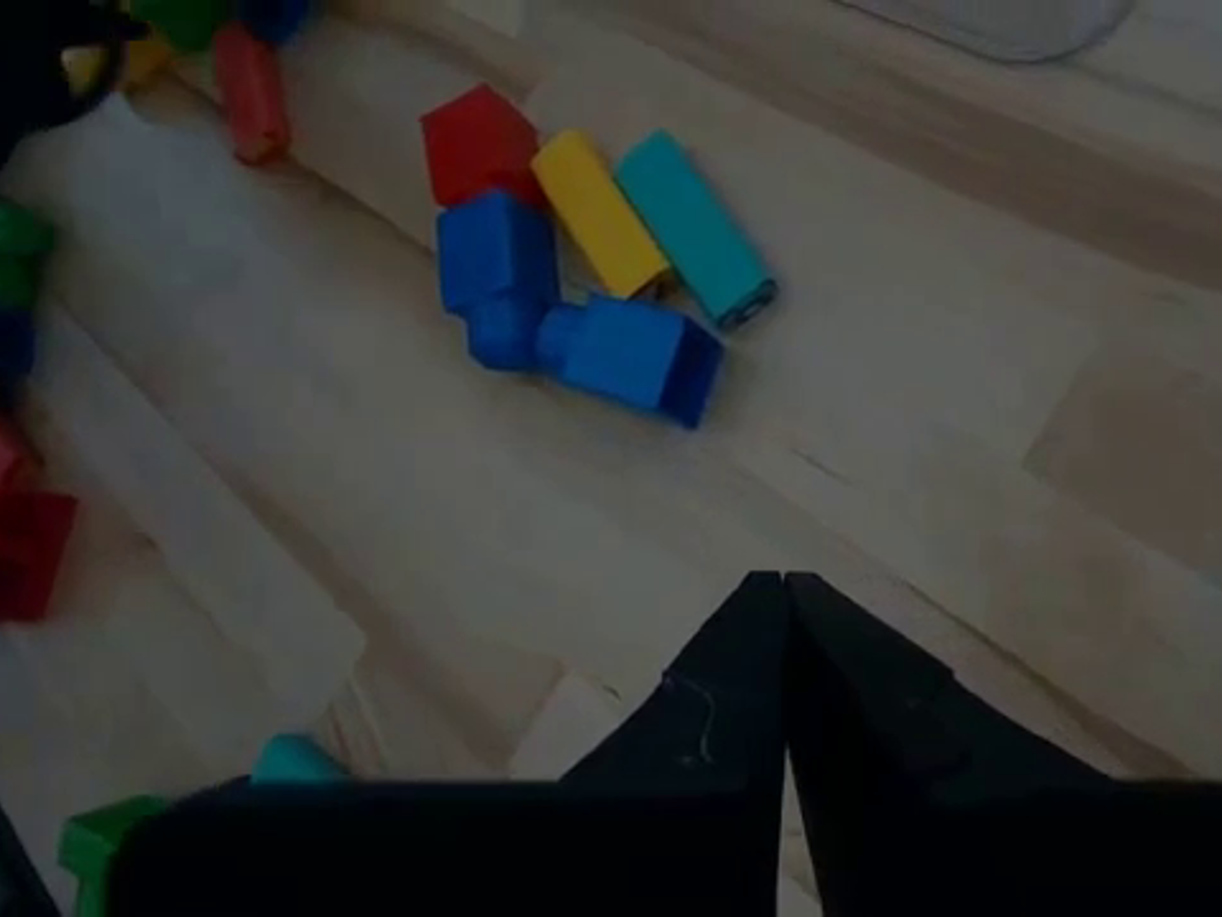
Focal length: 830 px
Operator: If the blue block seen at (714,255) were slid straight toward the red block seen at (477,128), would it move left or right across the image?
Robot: Left.
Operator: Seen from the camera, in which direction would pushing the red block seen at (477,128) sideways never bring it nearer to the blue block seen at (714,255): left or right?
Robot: Left.
